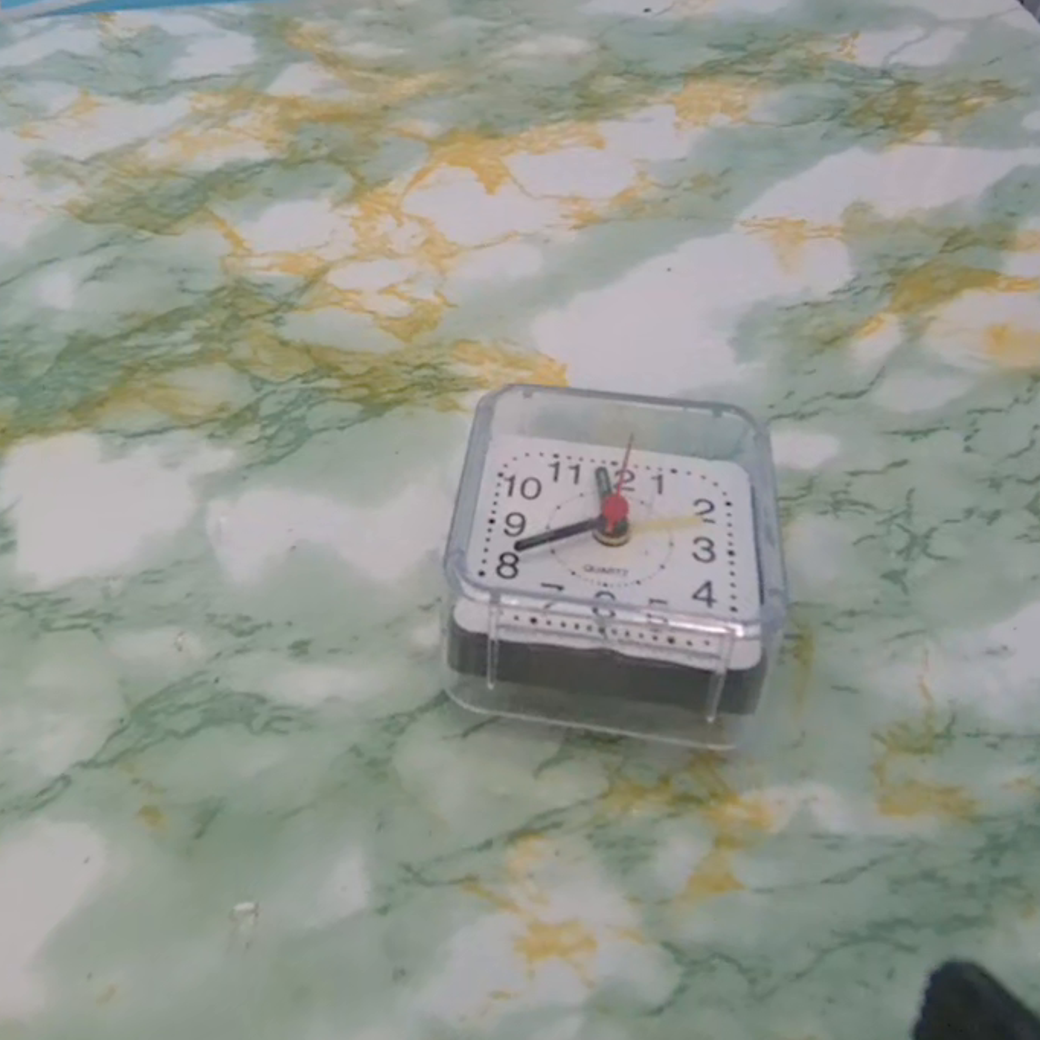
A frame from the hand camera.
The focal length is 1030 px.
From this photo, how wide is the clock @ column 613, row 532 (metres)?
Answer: Roughly 0.059 metres.
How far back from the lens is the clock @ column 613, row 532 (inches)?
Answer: Somewhere near 7.5 inches.
